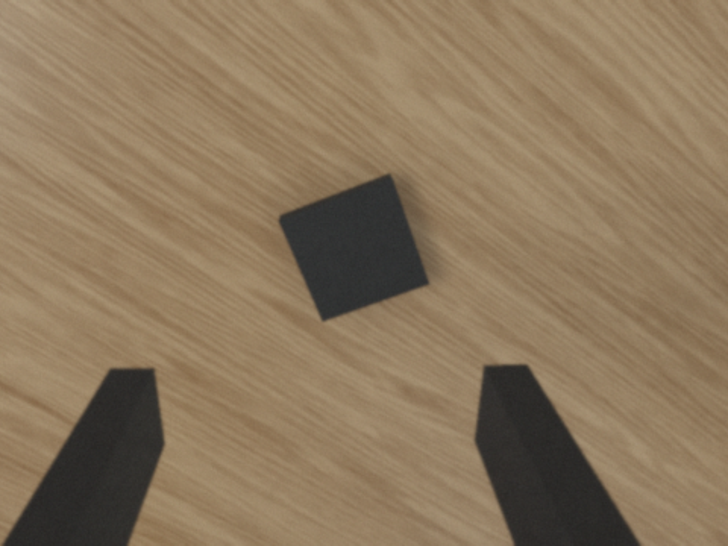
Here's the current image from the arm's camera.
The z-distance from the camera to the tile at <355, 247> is 22.8 centimeters.
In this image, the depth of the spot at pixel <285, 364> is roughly 25.6 centimeters.
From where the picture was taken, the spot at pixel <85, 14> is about 19.8 centimeters away.
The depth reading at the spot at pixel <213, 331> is 24.8 centimeters.
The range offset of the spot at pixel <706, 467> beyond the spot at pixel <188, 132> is 7.5 centimeters.
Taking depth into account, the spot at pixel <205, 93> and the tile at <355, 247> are 8.3 centimeters apart.
